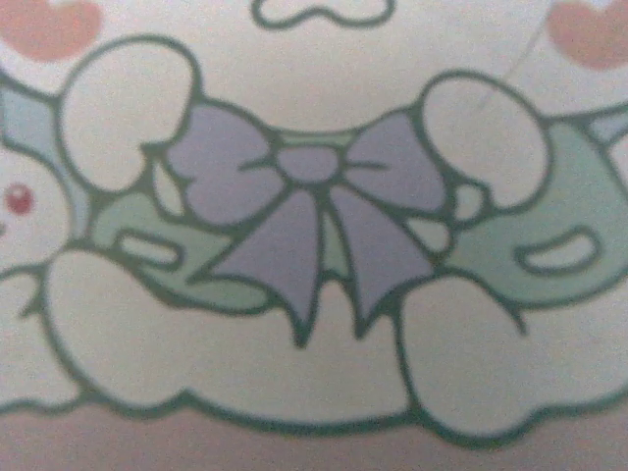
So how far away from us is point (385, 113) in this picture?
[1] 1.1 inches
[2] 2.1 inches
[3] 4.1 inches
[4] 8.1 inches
[3]
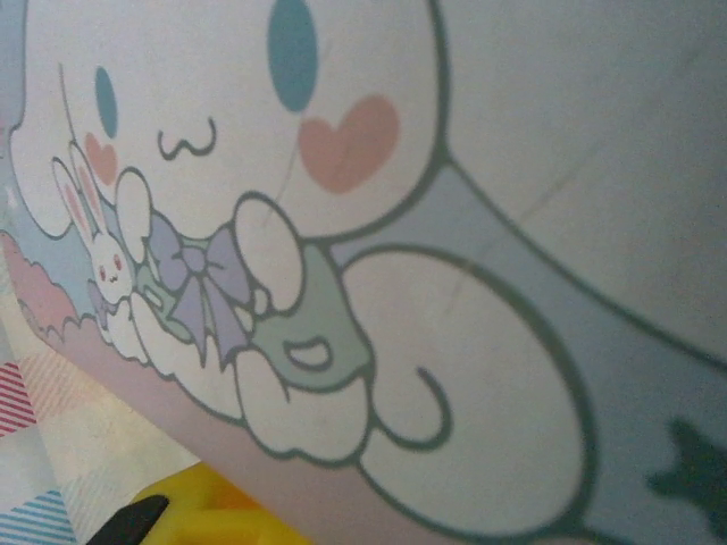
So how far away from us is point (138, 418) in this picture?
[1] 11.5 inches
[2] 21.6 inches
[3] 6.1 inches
[1]
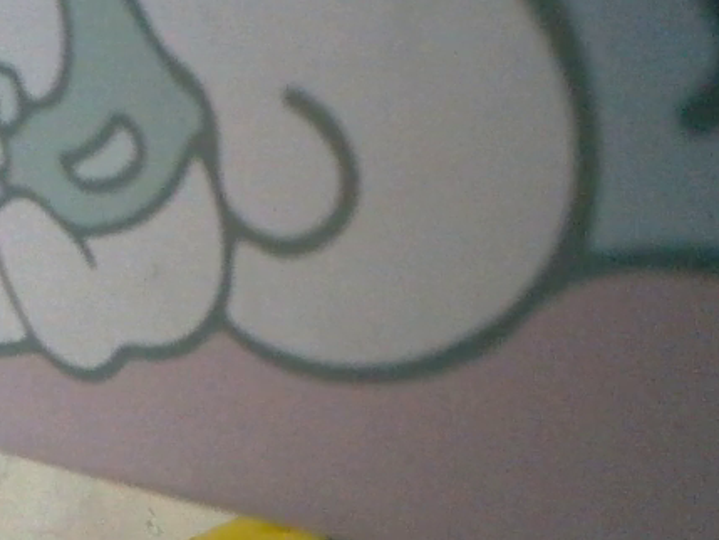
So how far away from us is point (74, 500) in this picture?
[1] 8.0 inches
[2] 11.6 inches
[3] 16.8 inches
[1]
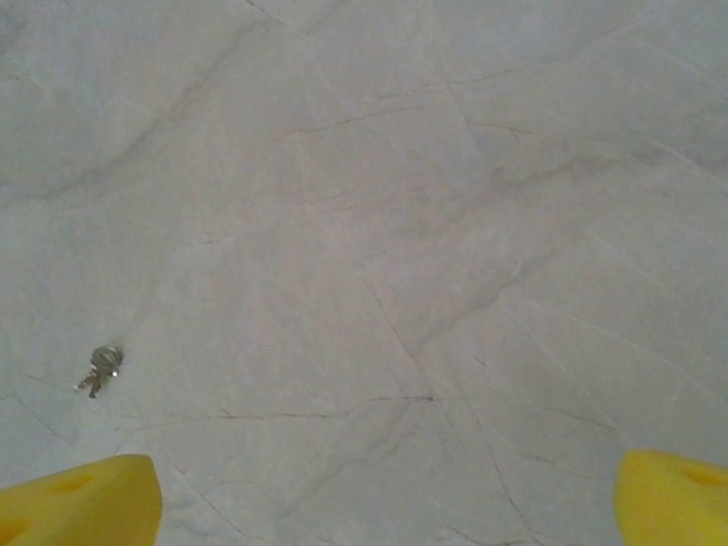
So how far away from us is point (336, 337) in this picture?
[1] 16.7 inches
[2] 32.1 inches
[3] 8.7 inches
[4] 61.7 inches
[3]
